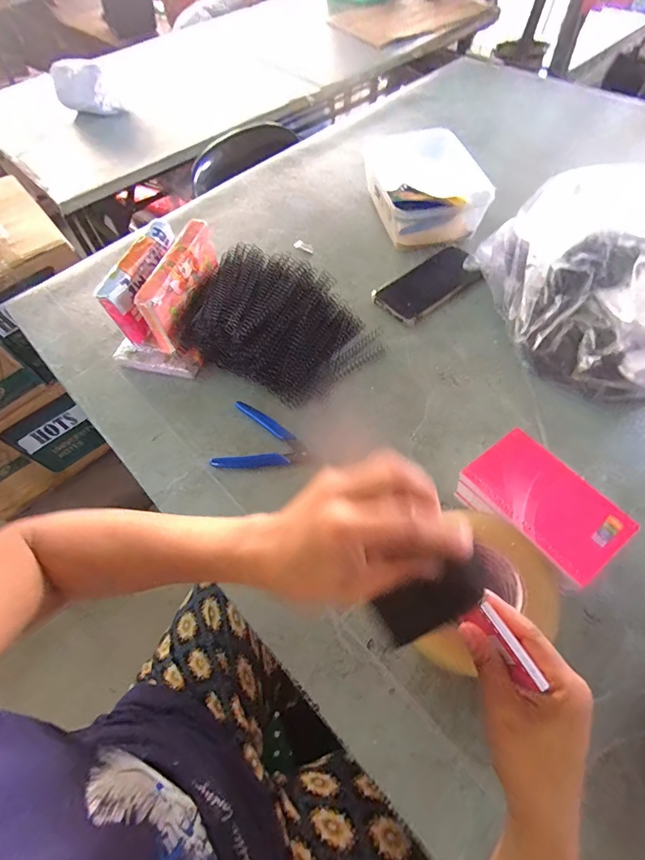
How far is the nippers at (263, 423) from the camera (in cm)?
46.5
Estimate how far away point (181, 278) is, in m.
0.498
